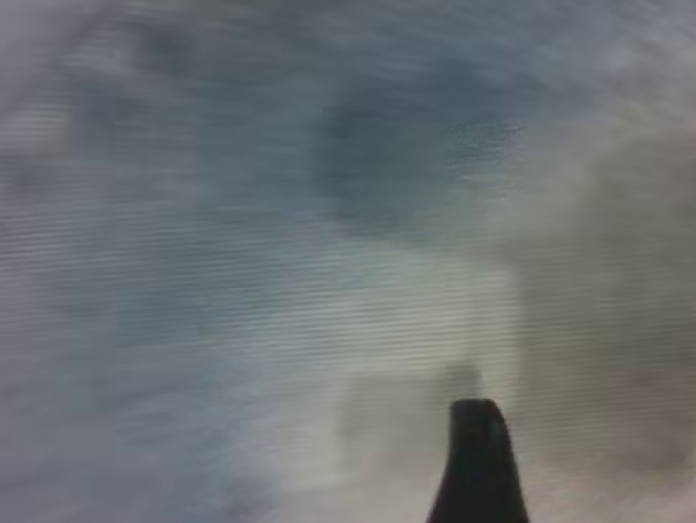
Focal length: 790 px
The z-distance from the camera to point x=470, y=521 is 0.090 metres.
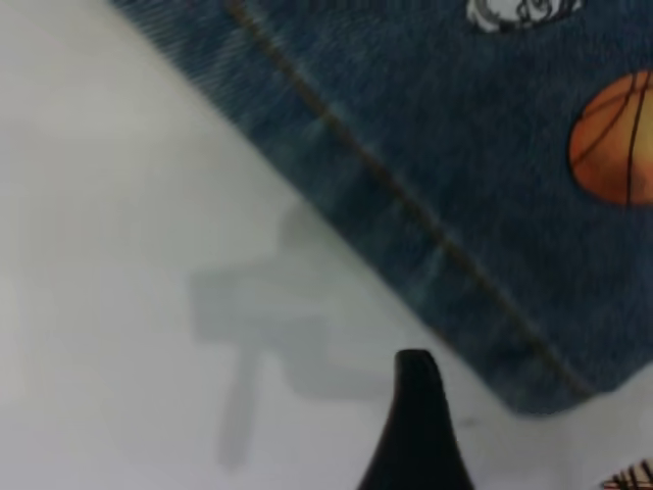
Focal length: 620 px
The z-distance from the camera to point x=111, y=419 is 0.211 metres.
